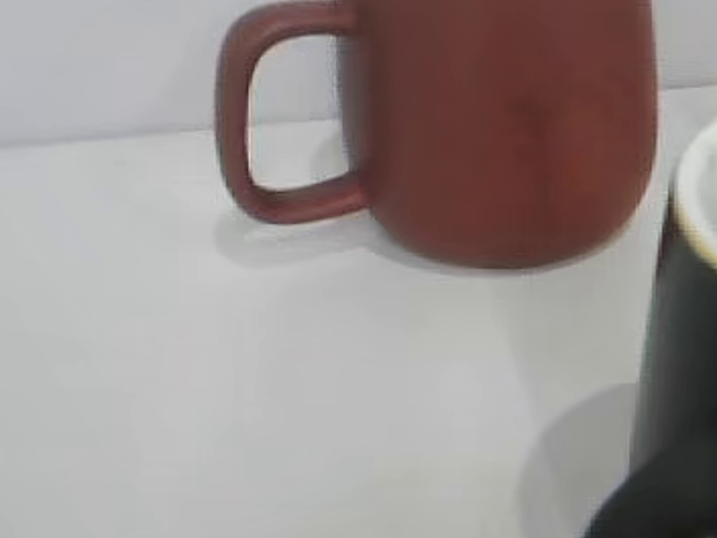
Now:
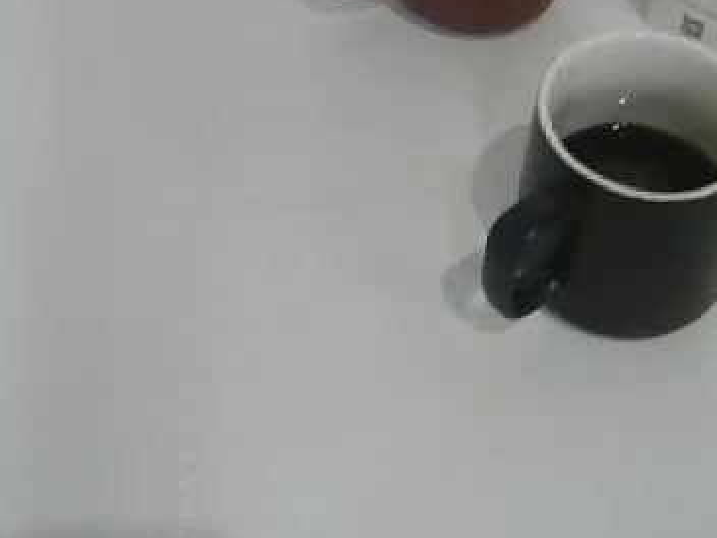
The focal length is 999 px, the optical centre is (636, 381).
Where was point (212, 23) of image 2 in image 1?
[59, 296]
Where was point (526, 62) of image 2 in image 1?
[603, 298]
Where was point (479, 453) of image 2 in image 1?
out of view
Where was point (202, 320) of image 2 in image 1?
out of view
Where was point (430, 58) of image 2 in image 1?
[437, 307]
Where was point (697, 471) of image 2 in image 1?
out of view
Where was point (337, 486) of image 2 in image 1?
out of view
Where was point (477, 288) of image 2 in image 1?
out of view
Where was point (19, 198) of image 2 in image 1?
out of view
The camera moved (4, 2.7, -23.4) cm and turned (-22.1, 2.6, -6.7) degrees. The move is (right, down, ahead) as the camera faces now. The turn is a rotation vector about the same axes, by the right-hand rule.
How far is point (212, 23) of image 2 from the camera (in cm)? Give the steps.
Same point in image 1: (59, 296)
Lens distortion: small
Corrected for the turn = (59, 296) rotated by (22.1, -2.6, 6.7) degrees = (-47, -222)
Shift in x = -47 − 212 = -259 px
Pixels from centre = -47 − 636 = -683 px
Depth = (focal length × move right − pixels from centre × move ahead) / shift = (999 × 4 − (-683) × (-23.4)) / (-259) = (3996 − 15982.2) / (-259) = -11986.2 / (-259) = 46.3 cm
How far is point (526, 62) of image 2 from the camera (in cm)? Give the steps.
Same point in image 1: (603, 298)
Lens distortion: small
Corrected for the turn = (603, 298) rotated by (22.1, -2.6, 6.7) degrees = (586, -131)
Shift in y = -131 − 62 = -193 px
Pixels from centre = -131 − 381 = -512 px
Depth = (focal length × move down − pixels from centre × move ahead) / shift = (999 × 2.7 − (-512) × (-23.4)) / (-193) = (2697.3 − 11980.8) / (-193) = -9283.5 / (-193) = 48.1 cm
